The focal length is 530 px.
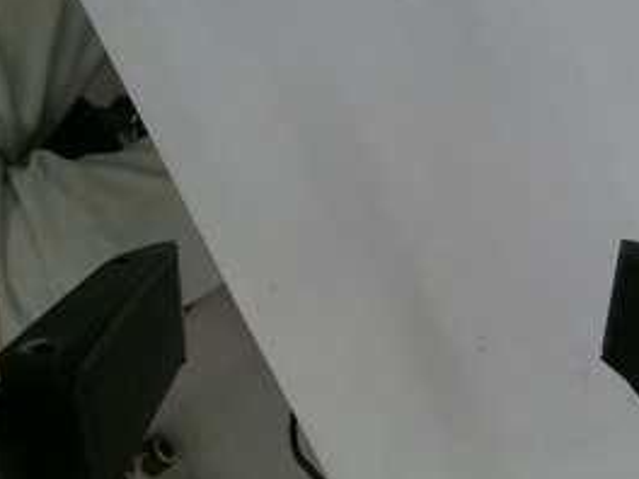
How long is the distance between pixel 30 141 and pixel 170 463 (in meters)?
0.691

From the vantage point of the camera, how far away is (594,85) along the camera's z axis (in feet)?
0.813

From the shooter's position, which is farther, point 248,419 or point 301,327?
point 248,419

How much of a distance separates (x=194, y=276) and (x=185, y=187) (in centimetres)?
15.3

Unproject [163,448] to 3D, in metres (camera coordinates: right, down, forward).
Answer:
(-0.277, 0.373, 0.944)

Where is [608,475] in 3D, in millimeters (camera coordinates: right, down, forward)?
(148, 121, 260)

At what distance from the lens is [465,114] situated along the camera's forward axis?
0.828ft

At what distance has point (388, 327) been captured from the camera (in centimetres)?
26.1

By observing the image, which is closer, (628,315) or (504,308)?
(628,315)

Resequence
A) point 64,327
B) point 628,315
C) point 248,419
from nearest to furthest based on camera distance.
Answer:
1. point 64,327
2. point 628,315
3. point 248,419

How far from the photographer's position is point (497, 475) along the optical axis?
26.3cm

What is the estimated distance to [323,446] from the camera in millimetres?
267

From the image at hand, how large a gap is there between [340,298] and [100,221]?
22.2 cm

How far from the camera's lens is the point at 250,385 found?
3.036ft

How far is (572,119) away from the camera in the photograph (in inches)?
9.82

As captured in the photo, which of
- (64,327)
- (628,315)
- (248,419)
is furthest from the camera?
(248,419)

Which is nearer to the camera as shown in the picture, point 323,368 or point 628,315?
point 628,315

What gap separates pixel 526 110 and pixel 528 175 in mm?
32

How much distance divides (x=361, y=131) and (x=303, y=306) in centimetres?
9.0

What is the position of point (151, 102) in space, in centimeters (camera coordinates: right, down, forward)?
(-8.1, -6.6, 25.9)

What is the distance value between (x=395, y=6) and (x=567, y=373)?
7.90 inches

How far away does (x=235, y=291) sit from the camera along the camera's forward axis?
0.865ft

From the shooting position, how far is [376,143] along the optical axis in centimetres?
25.6
